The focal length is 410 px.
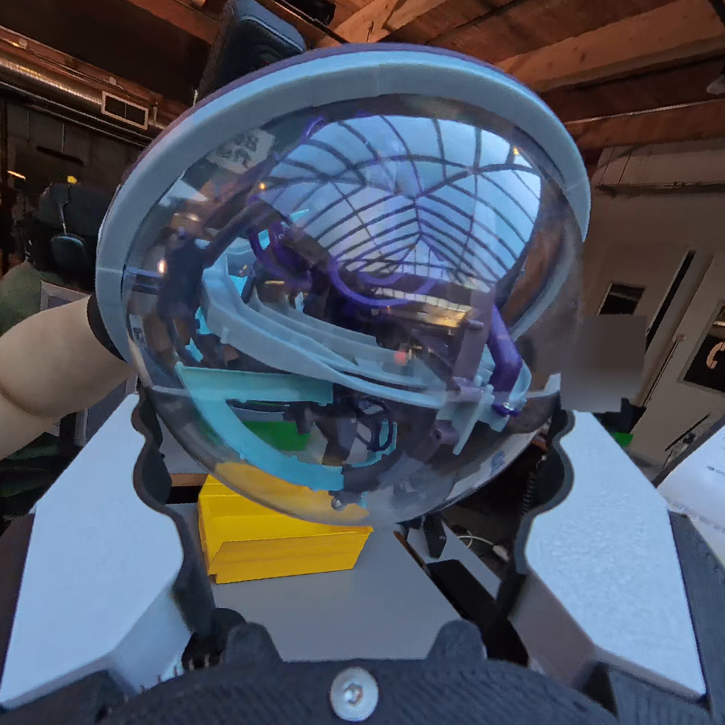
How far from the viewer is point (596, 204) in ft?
17.174

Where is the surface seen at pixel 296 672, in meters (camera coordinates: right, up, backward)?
(-0.008, -0.039, -0.048)

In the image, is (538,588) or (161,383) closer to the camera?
(538,588)

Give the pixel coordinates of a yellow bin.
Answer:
(284, 538)

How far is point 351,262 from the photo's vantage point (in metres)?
0.101

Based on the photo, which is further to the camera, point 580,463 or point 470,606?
point 470,606

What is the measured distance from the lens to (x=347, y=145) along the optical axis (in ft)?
0.318

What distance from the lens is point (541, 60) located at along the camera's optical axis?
12.641 feet

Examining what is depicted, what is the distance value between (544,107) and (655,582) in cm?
9.9

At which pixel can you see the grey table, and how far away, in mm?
(348, 607), 687 mm

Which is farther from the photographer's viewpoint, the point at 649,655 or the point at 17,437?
the point at 17,437

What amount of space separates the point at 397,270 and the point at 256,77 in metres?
0.048

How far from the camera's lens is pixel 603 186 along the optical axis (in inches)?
191.37

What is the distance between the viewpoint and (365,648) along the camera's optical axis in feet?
2.019

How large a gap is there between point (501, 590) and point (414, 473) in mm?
44

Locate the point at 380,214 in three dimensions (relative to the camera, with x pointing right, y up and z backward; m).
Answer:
(0.004, 0.033, -0.100)

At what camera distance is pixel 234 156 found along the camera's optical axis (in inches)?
3.82

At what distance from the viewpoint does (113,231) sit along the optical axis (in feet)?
0.335

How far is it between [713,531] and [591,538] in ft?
2.170
